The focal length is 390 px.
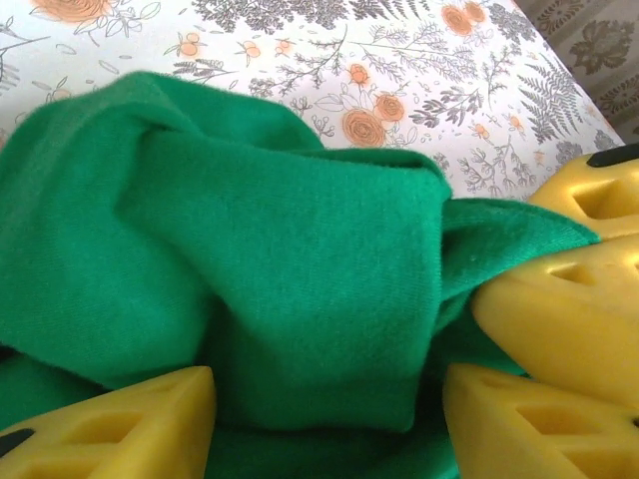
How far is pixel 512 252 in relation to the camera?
7.1 cm

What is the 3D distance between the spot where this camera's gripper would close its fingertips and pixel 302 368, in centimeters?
1.3

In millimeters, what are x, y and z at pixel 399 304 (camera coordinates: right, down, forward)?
(15, 12, 75)

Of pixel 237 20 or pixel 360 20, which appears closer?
pixel 237 20

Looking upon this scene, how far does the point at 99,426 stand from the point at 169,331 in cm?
2.3

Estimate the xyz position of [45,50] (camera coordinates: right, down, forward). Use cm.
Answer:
(-16.6, -11.4, 23.1)

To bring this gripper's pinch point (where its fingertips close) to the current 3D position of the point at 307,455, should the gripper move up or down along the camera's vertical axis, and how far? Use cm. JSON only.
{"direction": "down", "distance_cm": 1.8}

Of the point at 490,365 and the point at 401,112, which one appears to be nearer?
the point at 490,365

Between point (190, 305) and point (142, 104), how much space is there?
4.5 cm

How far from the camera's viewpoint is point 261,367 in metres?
0.088

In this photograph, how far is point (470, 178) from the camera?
1.145 ft

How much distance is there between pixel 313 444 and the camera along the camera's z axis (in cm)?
9.6

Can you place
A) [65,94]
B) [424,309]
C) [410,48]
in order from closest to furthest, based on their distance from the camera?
1. [424,309]
2. [65,94]
3. [410,48]

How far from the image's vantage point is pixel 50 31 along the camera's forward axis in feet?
0.773

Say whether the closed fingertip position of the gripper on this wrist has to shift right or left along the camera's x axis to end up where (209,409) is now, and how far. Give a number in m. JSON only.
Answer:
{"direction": "left", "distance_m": 0.028}

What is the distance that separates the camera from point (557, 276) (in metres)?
0.071

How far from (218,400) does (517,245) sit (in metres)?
0.078

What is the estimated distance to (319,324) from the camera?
0.258 ft

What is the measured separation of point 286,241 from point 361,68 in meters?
0.305

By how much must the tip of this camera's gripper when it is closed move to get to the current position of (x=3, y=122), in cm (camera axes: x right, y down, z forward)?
(-17.5, -9.8, 11.6)

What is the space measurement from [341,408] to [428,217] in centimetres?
4.9

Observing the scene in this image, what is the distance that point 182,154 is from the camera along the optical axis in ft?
0.252

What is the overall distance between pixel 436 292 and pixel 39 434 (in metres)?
0.072

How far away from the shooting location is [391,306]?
0.246 feet

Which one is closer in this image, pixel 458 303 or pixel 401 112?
pixel 458 303

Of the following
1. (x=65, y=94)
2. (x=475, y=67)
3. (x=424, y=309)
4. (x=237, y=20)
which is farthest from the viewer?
(x=475, y=67)

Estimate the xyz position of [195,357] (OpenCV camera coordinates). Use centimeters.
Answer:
(-3.1, 2.9, 9.5)
